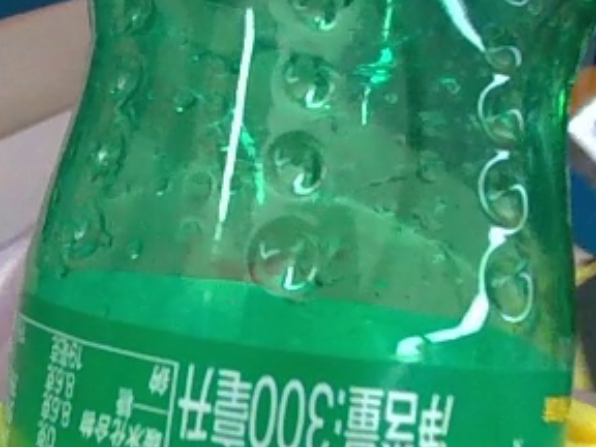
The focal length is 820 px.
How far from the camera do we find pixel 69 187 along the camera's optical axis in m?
0.078

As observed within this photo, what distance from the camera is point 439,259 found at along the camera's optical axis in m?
0.071

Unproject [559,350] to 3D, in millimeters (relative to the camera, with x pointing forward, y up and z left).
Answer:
(76, -11, -23)

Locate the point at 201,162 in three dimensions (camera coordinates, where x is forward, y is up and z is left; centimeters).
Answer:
(7.1, 0.5, 0.9)

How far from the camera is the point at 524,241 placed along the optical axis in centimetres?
7.4

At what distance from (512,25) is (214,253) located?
0.118ft

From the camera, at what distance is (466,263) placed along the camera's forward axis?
7.2 centimetres

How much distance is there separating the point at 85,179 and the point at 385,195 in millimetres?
28

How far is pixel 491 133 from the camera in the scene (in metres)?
0.075

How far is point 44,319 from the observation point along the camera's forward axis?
0.073m

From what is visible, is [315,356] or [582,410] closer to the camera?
[315,356]

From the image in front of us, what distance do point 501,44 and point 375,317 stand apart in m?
0.029

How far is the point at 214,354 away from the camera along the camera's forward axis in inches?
2.60

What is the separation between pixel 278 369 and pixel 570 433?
35 mm

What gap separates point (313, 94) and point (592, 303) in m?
0.274

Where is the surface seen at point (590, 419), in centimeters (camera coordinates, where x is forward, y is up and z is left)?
(8.7, -1.9, -2.9)

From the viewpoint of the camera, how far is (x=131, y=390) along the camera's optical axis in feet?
0.221

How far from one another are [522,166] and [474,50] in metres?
0.012

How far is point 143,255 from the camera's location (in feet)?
0.229
